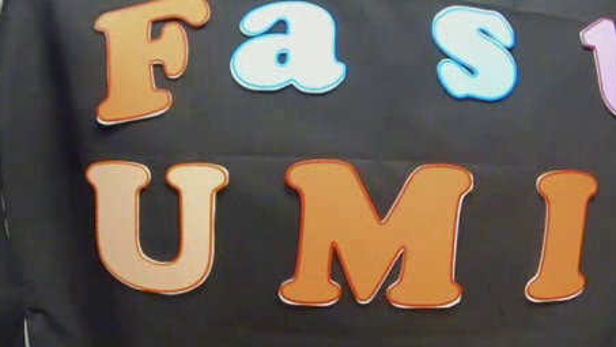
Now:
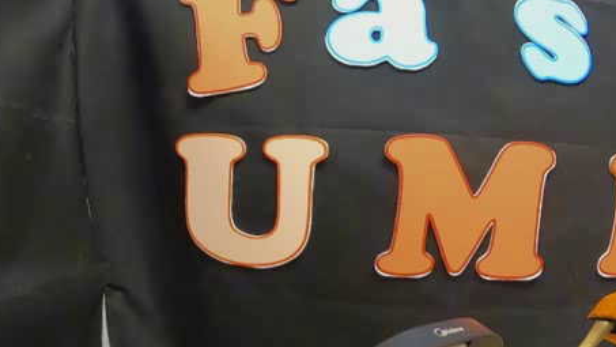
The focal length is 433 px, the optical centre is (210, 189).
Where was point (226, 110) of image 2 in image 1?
[133, 137]
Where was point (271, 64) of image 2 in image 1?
[176, 91]
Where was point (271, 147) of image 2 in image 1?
[173, 175]
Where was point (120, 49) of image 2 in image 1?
[38, 76]
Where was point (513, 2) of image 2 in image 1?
[431, 16]
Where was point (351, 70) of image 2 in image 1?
[255, 94]
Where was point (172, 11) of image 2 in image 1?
[86, 38]
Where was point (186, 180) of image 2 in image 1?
[96, 206]
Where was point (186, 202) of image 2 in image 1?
[97, 228]
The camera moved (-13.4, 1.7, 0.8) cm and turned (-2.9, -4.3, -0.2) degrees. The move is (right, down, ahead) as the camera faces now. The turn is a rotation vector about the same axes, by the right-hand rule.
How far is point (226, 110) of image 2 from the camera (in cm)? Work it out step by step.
Match in image 1: (133, 137)
Lens distortion: too large to triangulate
Depth by eye ≈ 92.8 cm
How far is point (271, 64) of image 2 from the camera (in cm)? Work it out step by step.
Match in image 1: (176, 91)
Lens distortion: too large to triangulate
Depth by eye ≈ 88.8 cm
